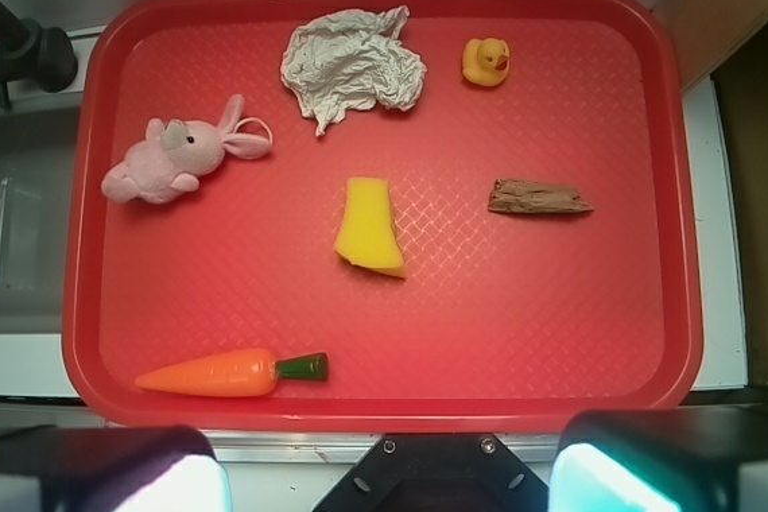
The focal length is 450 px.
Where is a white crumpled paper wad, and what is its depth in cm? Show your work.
Pixel: (353, 61)
Opposite edges: (286, 86), (410, 50)
Apparent size = √((410 − 286)² + (86 − 50)²) = 129 px
Actual size ≈ 8.7 cm
Depth = focal length × actual size / apparent size = 450 × 8.7 / 129 = 30.3 cm
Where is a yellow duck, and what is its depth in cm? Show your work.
Pixel: (485, 61)
Opposite edges: (486, 38), (486, 86)
Apparent size = 86 − 38 = 48 px
Actual size ≈ 3.1 cm
Depth = focal length × actual size / apparent size = 450 × 3.1 / 48 = 29.1 cm
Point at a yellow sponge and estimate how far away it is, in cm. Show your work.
Pixel: (369, 227)
Opposite edges: (369, 178), (369, 270)
Apparent size = 270 − 178 = 92 px
Actual size ≈ 5.6 cm
Depth = focal length × actual size / apparent size = 450 × 5.6 / 92 = 27.4 cm
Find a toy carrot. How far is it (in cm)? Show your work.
Pixel: (229, 372)
Opposite edges: (146, 373), (328, 373)
Apparent size = 328 − 146 = 182 px
Actual size ≈ 11.9 cm
Depth = focal length × actual size / apparent size = 450 × 11.9 / 182 = 29.4 cm
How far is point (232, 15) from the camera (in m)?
0.314
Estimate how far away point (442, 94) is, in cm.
30.7
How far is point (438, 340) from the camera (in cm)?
29.1
